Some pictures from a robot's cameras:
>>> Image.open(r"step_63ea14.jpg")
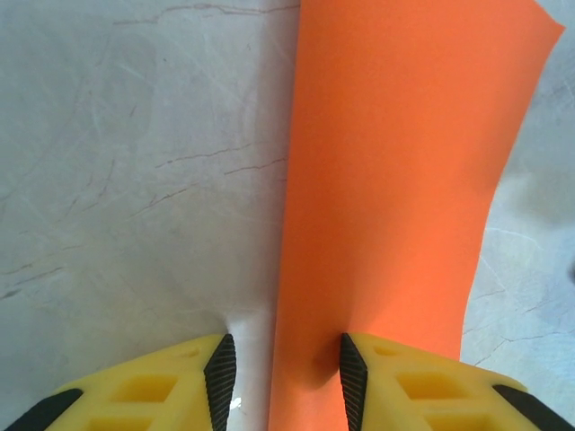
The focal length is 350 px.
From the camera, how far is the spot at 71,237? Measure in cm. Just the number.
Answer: 6.6
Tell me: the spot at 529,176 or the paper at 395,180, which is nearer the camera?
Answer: paper at 395,180
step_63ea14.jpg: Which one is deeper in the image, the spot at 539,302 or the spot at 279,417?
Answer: spot at 539,302
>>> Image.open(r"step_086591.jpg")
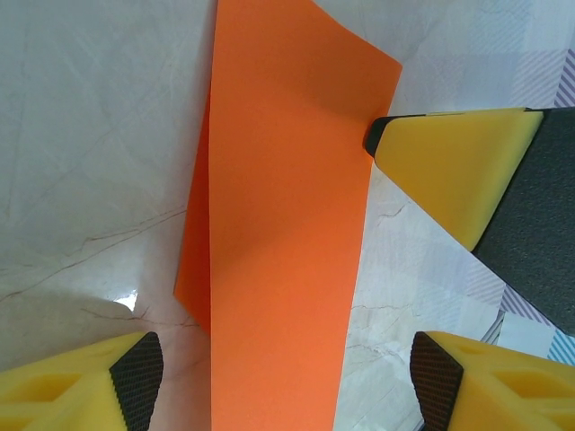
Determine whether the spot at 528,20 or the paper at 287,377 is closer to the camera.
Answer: paper at 287,377
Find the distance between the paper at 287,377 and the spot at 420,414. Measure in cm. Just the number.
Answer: 27.2
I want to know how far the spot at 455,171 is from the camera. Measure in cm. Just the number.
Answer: 8.7
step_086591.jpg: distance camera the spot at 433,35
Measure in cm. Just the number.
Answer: 17.9
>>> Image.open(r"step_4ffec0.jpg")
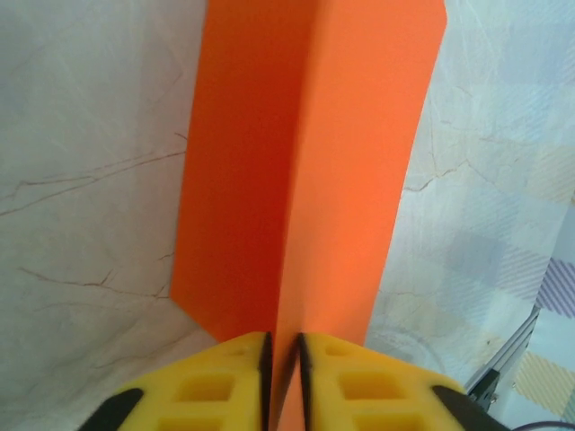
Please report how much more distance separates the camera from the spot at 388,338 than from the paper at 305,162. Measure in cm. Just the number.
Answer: 11.4
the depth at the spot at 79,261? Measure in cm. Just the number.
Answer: 7.5
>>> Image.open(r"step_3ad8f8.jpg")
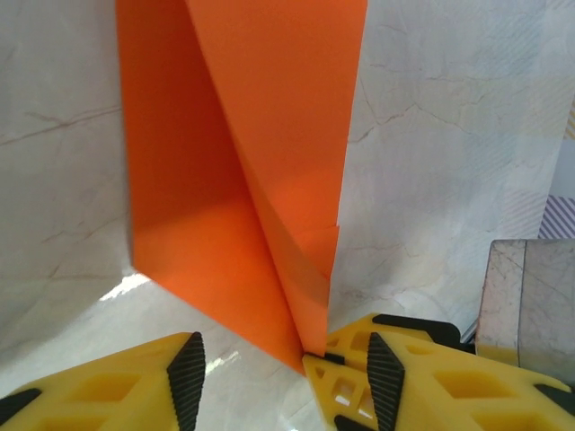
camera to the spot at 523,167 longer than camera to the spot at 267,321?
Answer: Yes.
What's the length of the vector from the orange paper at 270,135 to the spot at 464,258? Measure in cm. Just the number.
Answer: 26.1
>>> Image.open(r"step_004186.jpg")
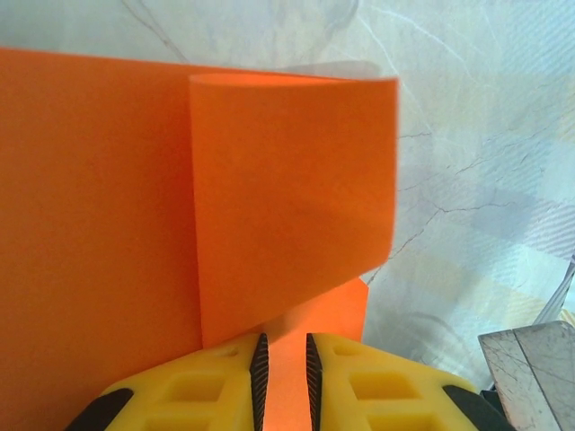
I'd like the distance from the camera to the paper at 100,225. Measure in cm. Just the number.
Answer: 5.7
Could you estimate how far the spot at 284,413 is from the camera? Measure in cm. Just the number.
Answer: 10.9
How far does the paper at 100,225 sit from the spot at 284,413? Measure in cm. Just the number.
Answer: 8.5
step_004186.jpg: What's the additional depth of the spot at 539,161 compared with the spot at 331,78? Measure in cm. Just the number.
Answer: 13.8
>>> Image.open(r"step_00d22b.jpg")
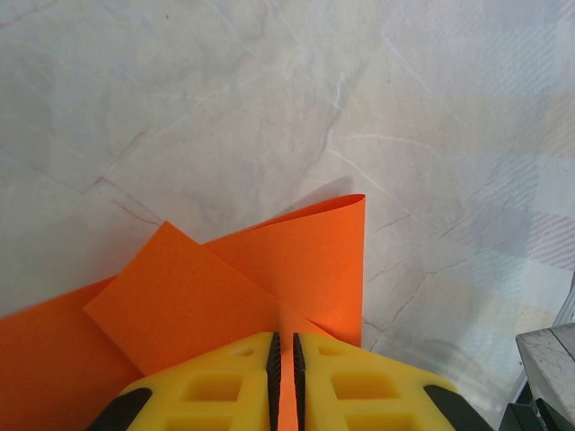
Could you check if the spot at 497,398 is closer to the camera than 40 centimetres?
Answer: Yes.
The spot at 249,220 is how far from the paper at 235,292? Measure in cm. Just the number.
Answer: 1.7
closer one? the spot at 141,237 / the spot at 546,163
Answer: spot at 141,237
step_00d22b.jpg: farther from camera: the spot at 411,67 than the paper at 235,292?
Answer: Yes.
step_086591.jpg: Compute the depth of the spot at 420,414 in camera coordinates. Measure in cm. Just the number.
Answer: 34.8
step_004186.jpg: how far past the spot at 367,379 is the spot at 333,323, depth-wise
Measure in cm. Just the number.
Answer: 4.2
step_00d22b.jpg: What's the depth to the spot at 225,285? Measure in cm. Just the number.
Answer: 7.9
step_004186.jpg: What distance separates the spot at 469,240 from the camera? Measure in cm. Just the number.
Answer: 17.8
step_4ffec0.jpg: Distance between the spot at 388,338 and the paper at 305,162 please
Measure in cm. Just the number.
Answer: 15.1
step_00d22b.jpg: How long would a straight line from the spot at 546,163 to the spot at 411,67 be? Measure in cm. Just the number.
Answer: 20.9
